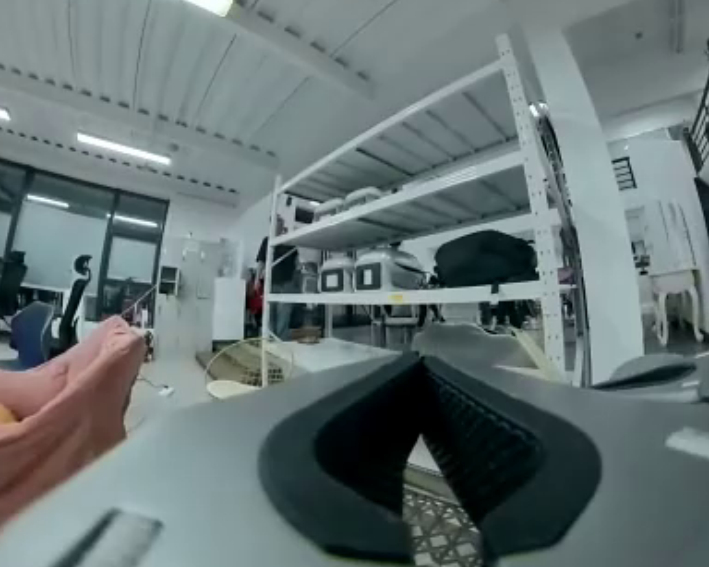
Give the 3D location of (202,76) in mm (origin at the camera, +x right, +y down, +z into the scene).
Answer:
(-1515, -1793, 2034)

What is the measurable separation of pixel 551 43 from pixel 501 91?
679 millimetres

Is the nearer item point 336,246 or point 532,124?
point 532,124

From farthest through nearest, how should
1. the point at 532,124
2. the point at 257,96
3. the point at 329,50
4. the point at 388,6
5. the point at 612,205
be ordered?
the point at 257,96, the point at 329,50, the point at 388,6, the point at 612,205, the point at 532,124

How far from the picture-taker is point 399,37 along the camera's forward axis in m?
1.523

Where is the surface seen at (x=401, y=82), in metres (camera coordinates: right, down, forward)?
(0.360, -1.768, 2.014)

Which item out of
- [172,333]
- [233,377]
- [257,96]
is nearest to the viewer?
[257,96]

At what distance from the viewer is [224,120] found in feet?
9.099

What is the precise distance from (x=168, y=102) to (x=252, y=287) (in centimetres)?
328.3

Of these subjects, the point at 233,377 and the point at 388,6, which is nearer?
the point at 388,6

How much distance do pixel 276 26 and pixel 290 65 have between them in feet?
1.445

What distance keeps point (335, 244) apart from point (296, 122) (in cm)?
170.1

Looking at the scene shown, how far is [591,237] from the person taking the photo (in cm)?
84.9

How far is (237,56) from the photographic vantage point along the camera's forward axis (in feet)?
5.902

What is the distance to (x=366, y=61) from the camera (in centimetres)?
181.3

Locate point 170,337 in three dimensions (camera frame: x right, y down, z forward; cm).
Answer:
(-287.4, 92.4, 420.9)

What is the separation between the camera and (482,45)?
1446mm

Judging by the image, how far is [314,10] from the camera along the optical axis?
1.339m

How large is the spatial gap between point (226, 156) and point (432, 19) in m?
2.945

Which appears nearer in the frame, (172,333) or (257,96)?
(257,96)

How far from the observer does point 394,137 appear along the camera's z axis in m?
1.298

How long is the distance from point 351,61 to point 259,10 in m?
0.831

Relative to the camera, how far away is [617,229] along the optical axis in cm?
77.4
